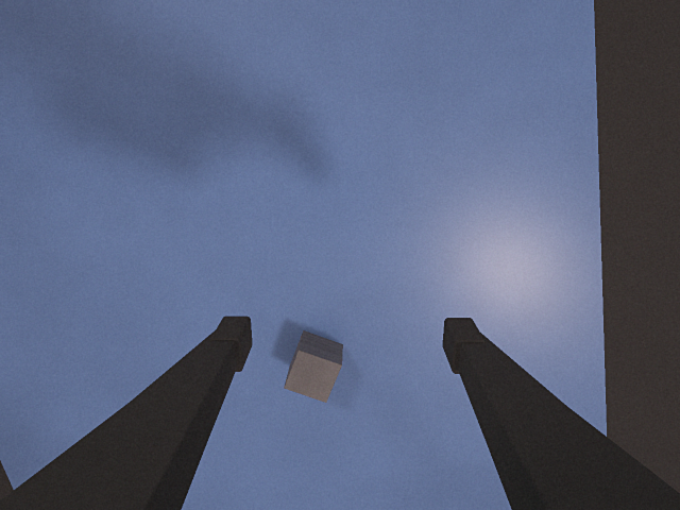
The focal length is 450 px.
Are the camera and the cube at 315,367 separated by more than 36 cm? Write 1 for yes and 0 for no.
0

Are the camera and the spot at 319,194 separated by more than 17 cm? Write 1 for yes and 0 for no.
1

Are the camera and the spot at 440,493 separated by more than 20 cm? Write 1 for yes and 0 for no.
1

